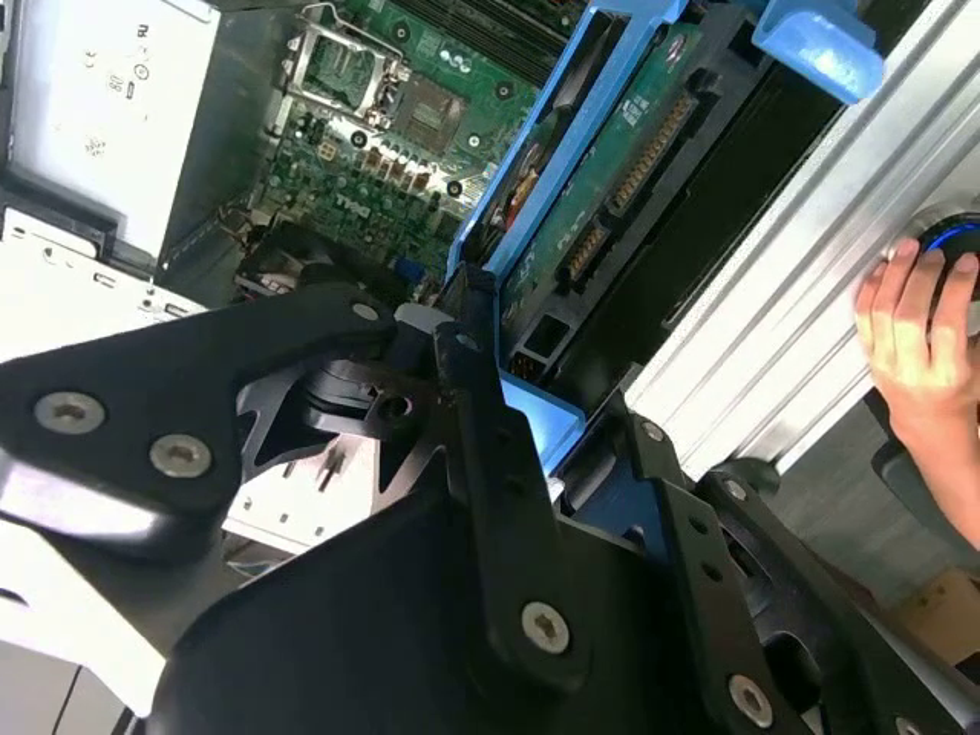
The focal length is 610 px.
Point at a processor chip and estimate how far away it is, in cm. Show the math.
Pixel: (431, 114)
Edges: (401, 101), (457, 130)
Span in the image = sqrt((457 - 401)**2 + (130 - 101)**2) = 63 px
Actual span ~ 4.2 cm
Depth = focal length * actual span / span in the image = 610 * 4.2 / 63 = 40.7 cm
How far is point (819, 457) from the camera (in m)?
1.663
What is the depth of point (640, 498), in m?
0.106
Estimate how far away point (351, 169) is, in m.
0.432
